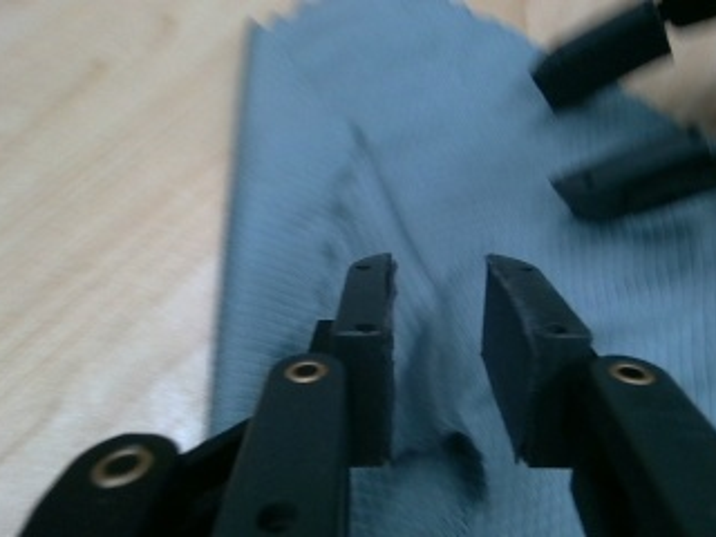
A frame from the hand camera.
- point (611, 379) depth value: 0.064 meters.
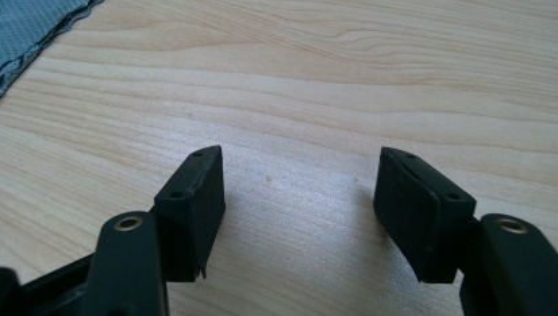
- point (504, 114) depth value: 0.129 meters.
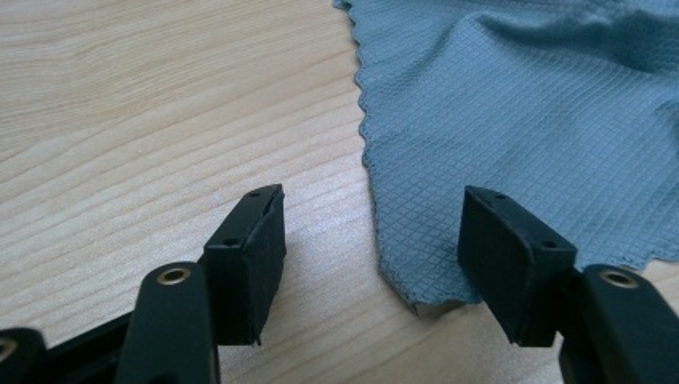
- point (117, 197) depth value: 0.117 meters.
